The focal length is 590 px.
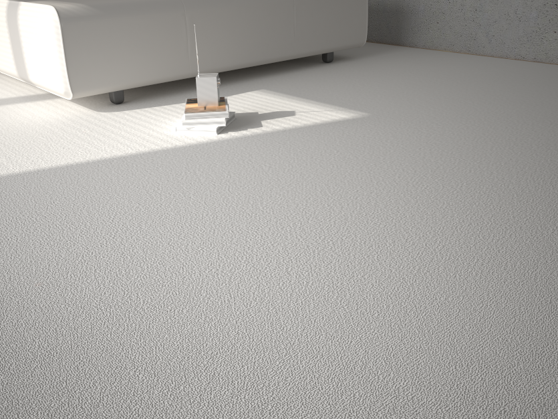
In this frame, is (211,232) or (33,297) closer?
(33,297)

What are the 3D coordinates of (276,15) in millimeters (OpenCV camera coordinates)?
(-12, -1154, 3441)

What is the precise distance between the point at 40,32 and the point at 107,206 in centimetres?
141

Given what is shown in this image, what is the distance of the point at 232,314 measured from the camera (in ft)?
4.22

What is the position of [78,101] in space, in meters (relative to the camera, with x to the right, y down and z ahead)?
(-1.08, -0.58, 3.14)

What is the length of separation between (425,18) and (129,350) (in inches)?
151

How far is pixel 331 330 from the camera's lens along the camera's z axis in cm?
122

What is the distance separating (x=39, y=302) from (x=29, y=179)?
0.86 meters

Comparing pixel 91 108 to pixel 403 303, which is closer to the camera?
pixel 403 303

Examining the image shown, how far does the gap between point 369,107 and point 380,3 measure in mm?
2120

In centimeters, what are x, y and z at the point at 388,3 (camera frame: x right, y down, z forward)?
(86, -161, 454)

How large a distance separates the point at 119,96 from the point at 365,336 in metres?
2.25

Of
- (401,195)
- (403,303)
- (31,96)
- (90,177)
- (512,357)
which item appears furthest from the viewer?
(31,96)

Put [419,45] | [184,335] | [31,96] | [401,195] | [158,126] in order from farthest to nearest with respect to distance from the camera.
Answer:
[419,45] > [31,96] > [158,126] > [401,195] > [184,335]

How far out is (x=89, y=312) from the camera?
4.29 feet

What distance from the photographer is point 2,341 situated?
1223 mm

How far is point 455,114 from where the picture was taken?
8.78 feet

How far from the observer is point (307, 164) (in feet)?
6.99

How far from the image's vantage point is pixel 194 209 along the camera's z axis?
180 cm

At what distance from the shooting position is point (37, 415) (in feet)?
3.38

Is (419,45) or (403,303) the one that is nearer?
(403,303)

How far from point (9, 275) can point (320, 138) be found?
133 cm

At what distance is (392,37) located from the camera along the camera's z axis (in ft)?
15.1
